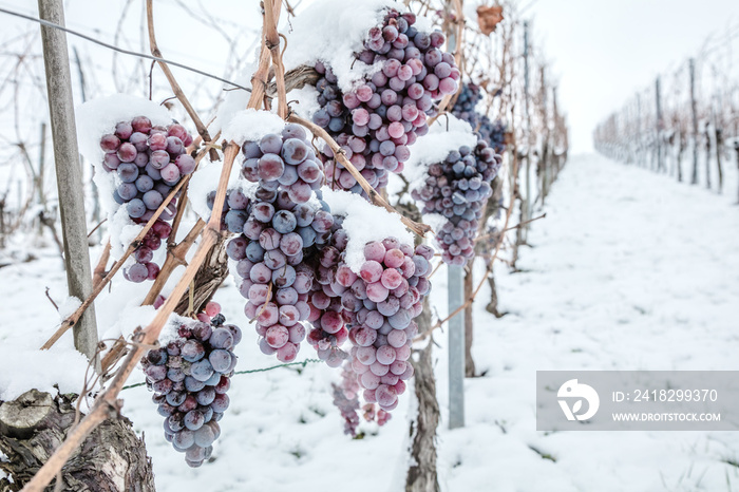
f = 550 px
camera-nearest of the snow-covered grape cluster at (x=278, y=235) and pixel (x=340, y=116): The snow-covered grape cluster at (x=278, y=235).
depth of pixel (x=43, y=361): 51.7 centimetres.
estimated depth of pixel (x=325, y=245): 48.5 centimetres.
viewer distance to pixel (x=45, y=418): 50.2 centimetres.
